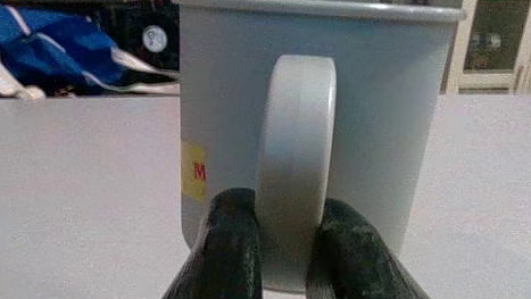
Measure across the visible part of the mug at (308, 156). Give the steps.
Actual span: about 6.1 cm
Edges: (301, 292), (318, 0)
Apparent span = sqrt((318 - 301)^2 + (292 - 0)^2) = 292 px
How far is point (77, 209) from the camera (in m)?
0.305
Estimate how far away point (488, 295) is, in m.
0.229
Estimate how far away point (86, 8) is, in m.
0.850
